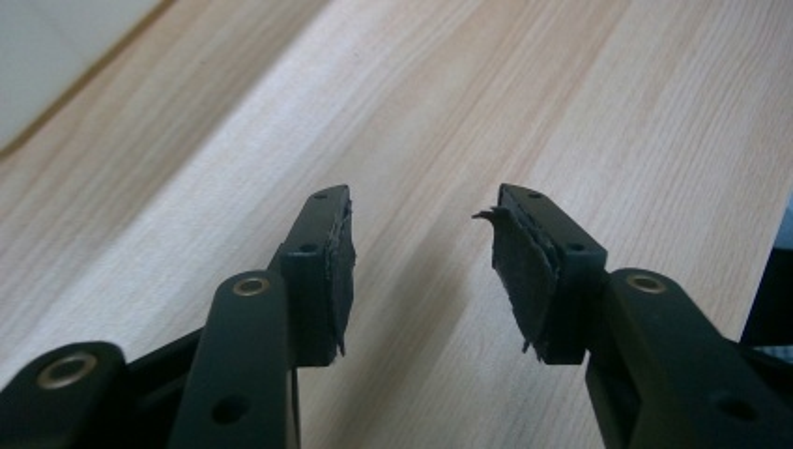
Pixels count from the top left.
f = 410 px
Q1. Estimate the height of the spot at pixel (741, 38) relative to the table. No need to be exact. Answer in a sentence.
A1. Its height is 0 cm.

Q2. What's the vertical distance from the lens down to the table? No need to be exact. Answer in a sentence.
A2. The camera is at 12 cm.

